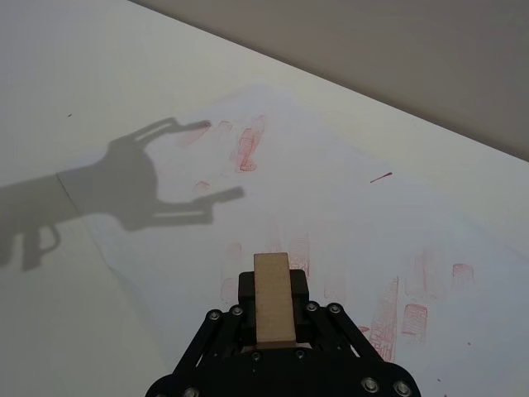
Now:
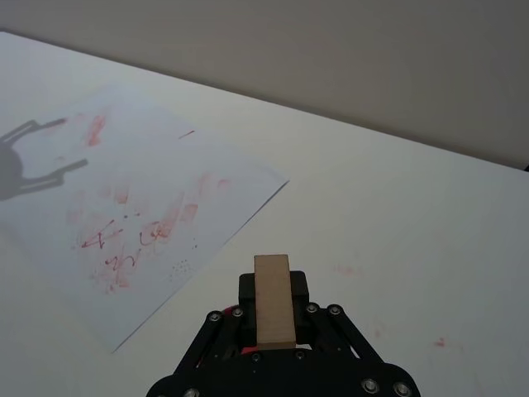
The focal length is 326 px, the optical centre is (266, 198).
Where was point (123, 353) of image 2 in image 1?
out of view
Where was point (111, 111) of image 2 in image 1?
[269, 121]
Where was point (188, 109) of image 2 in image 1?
[375, 136]
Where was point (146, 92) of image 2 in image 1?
[313, 102]
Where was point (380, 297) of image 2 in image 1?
out of view
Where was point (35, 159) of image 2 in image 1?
[173, 174]
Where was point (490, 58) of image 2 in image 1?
out of view
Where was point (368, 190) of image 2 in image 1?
out of view
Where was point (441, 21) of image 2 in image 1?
out of view
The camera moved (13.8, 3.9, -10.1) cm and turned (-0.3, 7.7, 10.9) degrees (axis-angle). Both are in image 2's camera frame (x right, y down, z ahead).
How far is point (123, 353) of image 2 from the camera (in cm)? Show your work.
Match in image 1: out of view, so can't triangulate
Depth ≈ 22.8 cm
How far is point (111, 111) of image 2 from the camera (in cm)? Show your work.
Match in image 1: (269, 121)
Lens distortion: small
Without the rotation = (269, 121) rotated by (0.3, -7.7, -10.9) degrees = (210, 123)
Shift in x = 210 - 111 = 99 px
Pixels from centre = 210 - 266 = -56 px
Depth = (focal length * move right - pixels from centre * move ahead) / shift = (326 * 13.8 - (-56) * (-10.1)) / 99 = (4498.8 - 565.6) / 99 = 3933.2 / 99 = 39.7 cm
